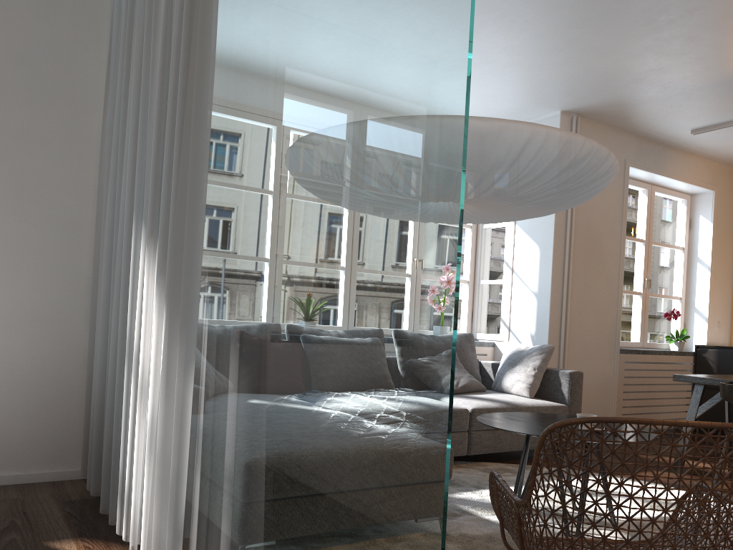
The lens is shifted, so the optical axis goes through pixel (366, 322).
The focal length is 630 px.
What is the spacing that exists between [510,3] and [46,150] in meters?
2.67

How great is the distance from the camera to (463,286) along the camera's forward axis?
3331cm

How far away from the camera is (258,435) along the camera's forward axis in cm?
167

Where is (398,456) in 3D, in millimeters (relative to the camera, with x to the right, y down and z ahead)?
(57, 240, 1136)

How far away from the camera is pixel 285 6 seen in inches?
65.1

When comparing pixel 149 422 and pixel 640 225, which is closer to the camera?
pixel 149 422

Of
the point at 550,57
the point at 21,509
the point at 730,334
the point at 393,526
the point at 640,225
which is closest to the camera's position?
the point at 393,526

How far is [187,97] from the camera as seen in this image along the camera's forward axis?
1908 mm

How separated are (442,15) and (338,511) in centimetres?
96

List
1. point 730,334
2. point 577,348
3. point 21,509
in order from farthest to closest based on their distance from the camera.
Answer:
1. point 730,334
2. point 577,348
3. point 21,509

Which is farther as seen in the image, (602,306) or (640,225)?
(640,225)

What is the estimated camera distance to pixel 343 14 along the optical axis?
54.6 inches

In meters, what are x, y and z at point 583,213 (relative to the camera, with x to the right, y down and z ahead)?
(1.88, -0.95, 5.50)

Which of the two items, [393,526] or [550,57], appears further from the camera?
[550,57]

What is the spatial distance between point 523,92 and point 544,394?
2.35 m

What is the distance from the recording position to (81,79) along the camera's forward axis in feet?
10.9

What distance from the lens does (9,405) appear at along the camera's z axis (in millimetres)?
3200

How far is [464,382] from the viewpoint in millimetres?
4662

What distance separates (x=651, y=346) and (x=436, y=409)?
609 centimetres

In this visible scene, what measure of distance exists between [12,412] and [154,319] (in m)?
1.60

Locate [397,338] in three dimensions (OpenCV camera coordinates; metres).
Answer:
(0.06, 0.03, 1.16)

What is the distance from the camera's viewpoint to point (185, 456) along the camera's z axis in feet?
6.18

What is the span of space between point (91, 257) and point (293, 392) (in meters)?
2.34
